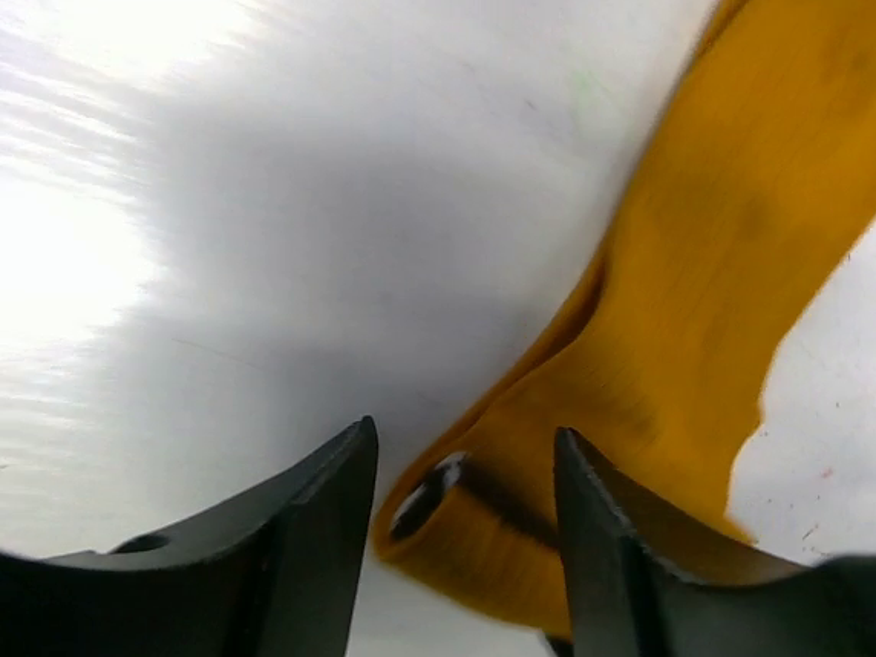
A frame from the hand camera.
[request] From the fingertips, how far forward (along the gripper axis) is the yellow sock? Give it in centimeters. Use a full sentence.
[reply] Counting only the direction the gripper points, the yellow sock is ahead of the jaw tips by 7.8 cm.
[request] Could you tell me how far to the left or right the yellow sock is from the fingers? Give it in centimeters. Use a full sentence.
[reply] Measured left/right from the fingertips, the yellow sock sits 9.4 cm to the right.
